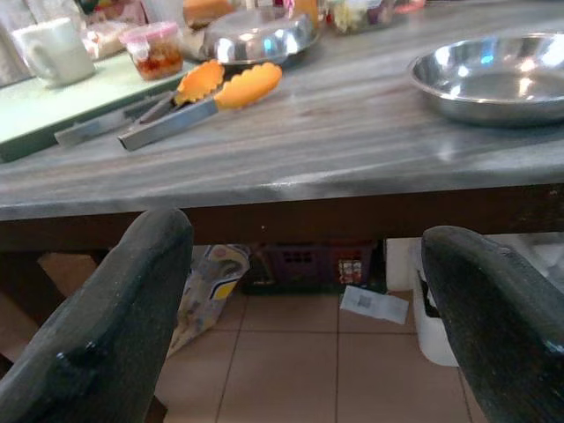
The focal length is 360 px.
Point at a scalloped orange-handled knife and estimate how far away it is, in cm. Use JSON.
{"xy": [248, 87], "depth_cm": 38.7}
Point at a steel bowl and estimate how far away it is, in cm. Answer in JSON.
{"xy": [261, 34], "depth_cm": 46.1}
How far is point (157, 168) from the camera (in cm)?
31.9
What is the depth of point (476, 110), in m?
0.259
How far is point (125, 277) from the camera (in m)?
0.066
